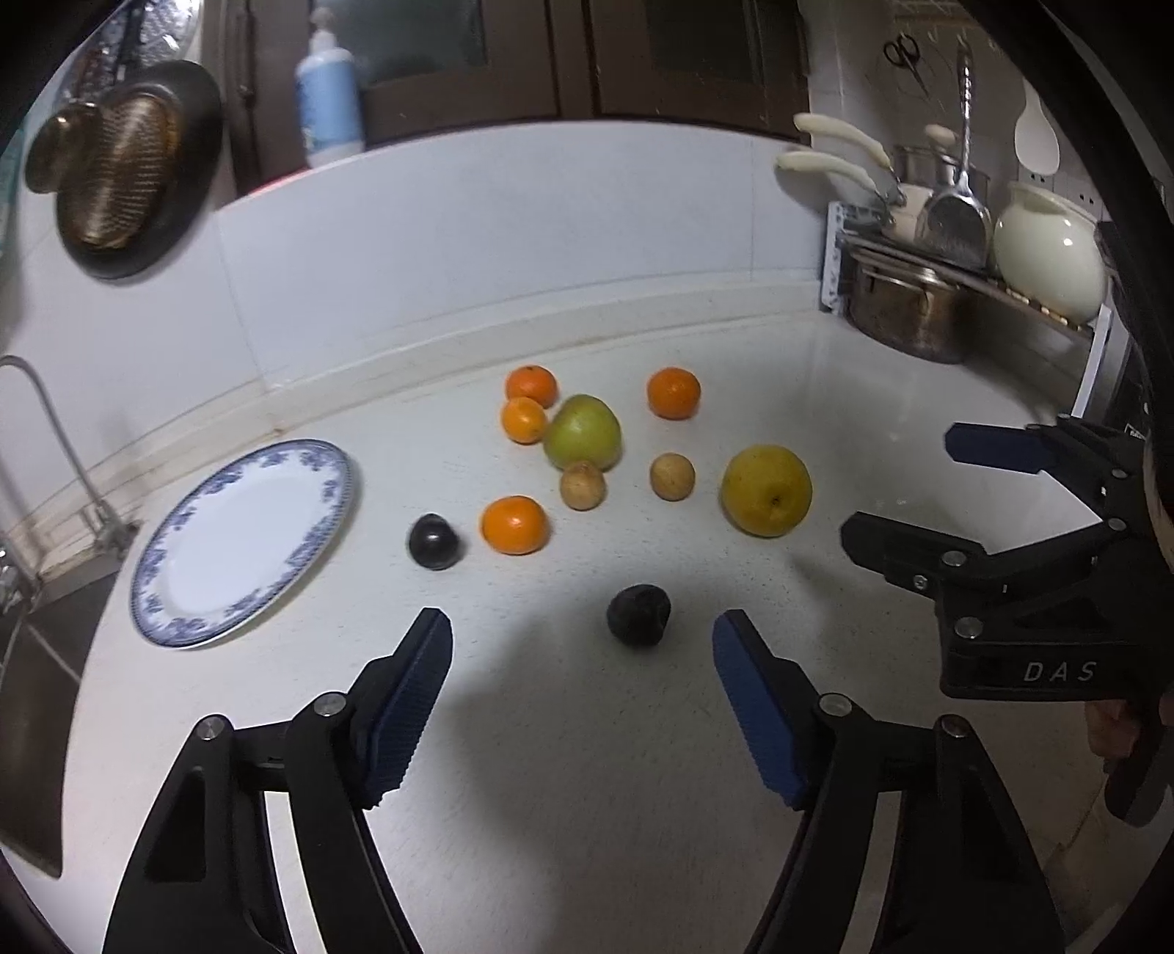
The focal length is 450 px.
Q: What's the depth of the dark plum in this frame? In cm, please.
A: 17.9cm
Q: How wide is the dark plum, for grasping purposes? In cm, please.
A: 2.6cm
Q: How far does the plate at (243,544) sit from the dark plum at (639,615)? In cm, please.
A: 27.7cm
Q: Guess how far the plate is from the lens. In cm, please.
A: 25.6cm
